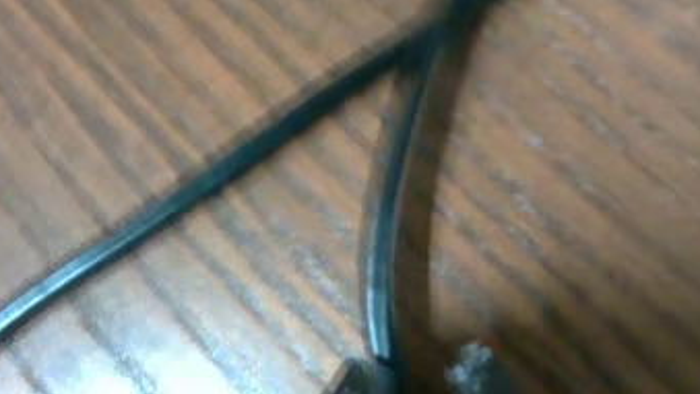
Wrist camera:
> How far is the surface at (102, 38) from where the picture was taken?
118 millimeters
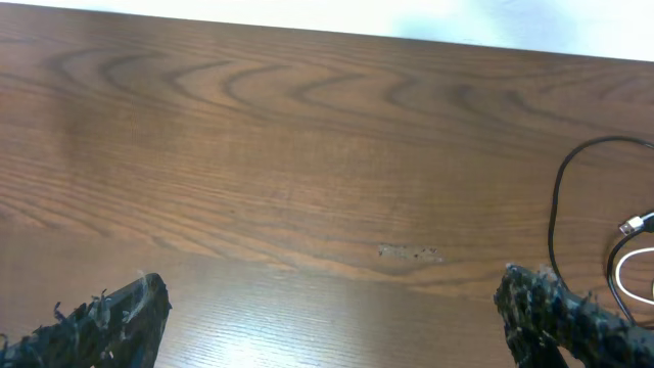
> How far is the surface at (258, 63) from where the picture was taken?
499 millimeters
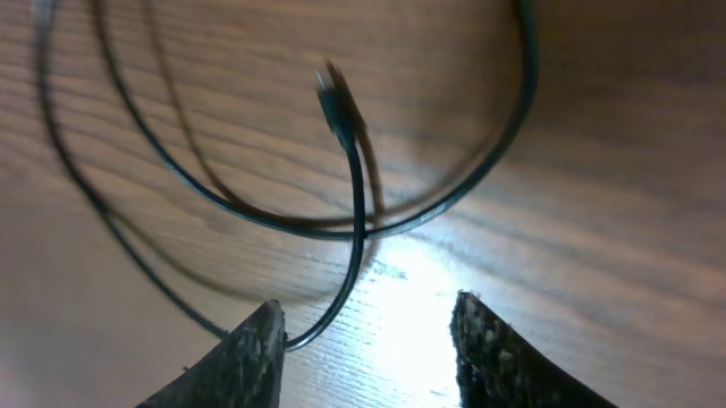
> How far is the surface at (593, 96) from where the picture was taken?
125 millimeters
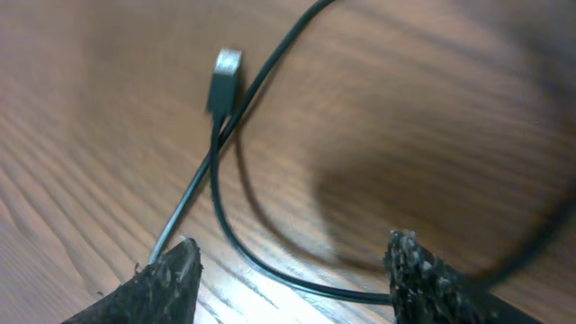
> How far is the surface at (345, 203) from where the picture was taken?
145 millimeters
